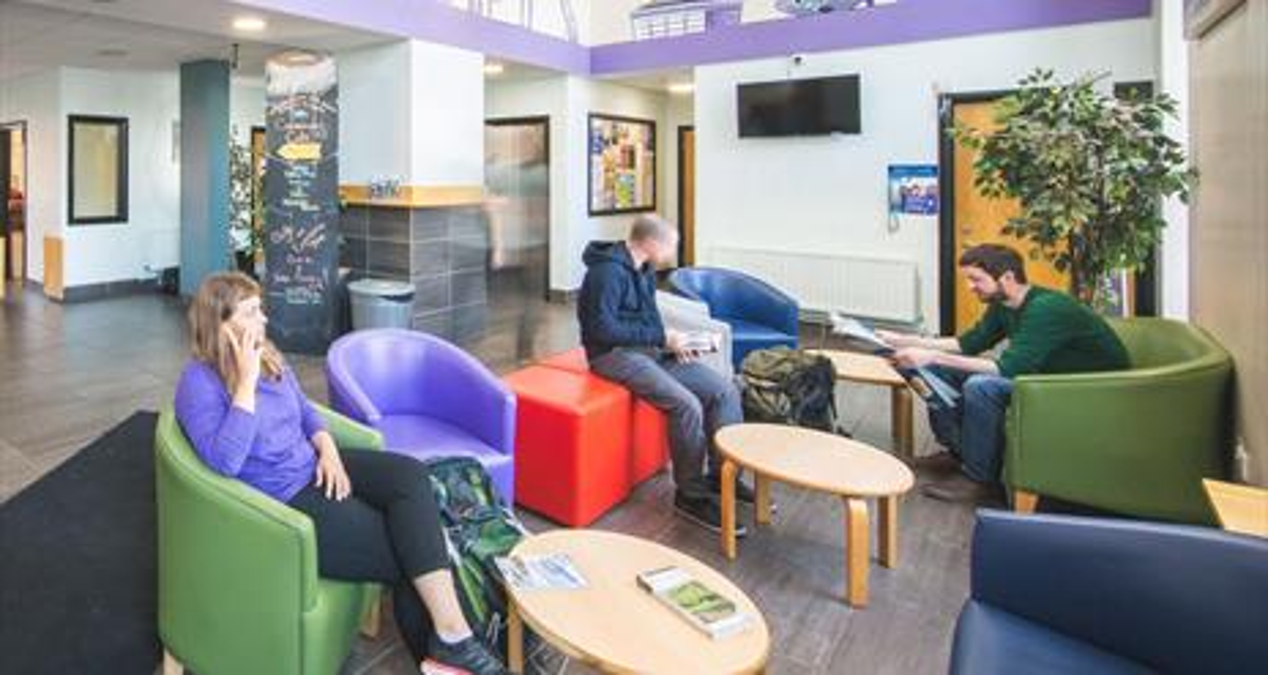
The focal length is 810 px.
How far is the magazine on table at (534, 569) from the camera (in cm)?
206.8
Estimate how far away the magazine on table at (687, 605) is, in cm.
194.3
